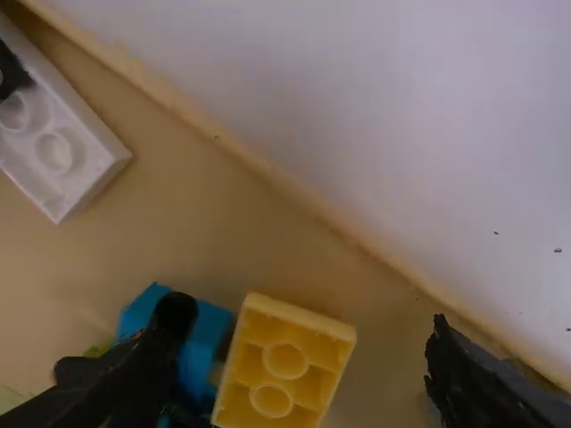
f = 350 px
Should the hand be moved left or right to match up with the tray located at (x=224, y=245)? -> Left
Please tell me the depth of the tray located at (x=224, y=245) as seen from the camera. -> 11.6 cm
